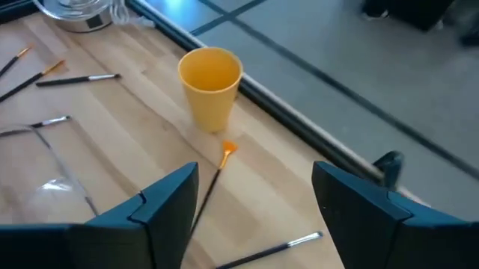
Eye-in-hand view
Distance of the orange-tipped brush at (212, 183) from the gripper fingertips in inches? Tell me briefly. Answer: It measures 9.3 inches.
